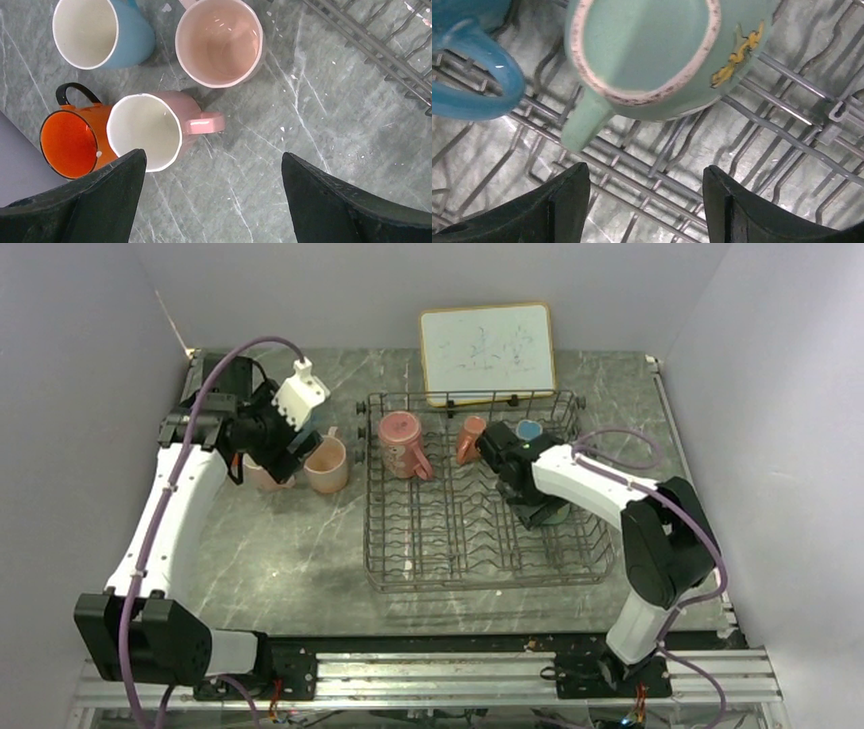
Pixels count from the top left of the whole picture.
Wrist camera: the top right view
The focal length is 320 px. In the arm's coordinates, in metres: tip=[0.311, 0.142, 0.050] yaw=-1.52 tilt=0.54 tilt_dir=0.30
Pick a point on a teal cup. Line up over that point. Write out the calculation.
Teal cup: pixel (653, 29)
Where the gripper would land: (663, 137)
Gap right in the picture ≈ 0.006 m, after correcting for the viewing angle (in raw pixels, the point is left of the landing spot)
Gap up in the picture ≈ 0.064 m
Picture right, in the arm's axes = (cos(yaw), sin(yaw)) = (cos(-1.52), sin(-1.52)) = (0.051, -0.999)
Picture up, in the arm's axes = (-sin(yaw), cos(yaw)) = (0.999, 0.051)
Move = gap right × picture right + gap up × picture up = 0.006 × (0.051, -0.999) + 0.064 × (0.999, 0.051) = (0.064, -0.003) m
Target = tip + move = (0.311, 0.142) + (0.064, -0.003) = (0.375, 0.139) m
Length of the move = √(0.064² + (-0.003)²) = 0.064 m
Lined up before moving (within 0.02 m)? 0.064 ≥ 0.02, so no
